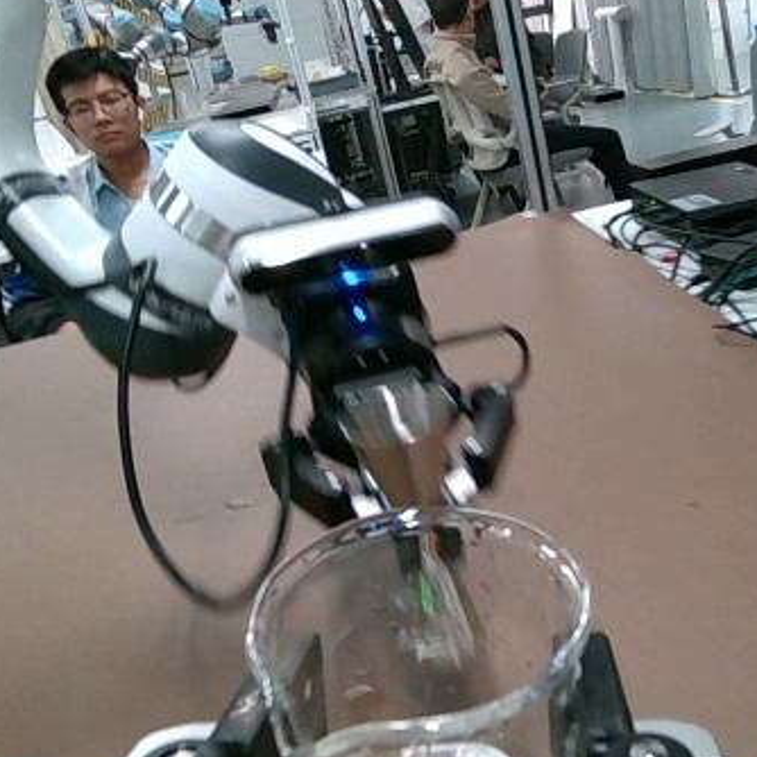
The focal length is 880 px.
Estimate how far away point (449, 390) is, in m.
0.399
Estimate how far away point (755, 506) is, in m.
0.608
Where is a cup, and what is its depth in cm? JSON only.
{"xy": [415, 642], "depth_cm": 17.5}
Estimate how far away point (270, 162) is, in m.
0.445
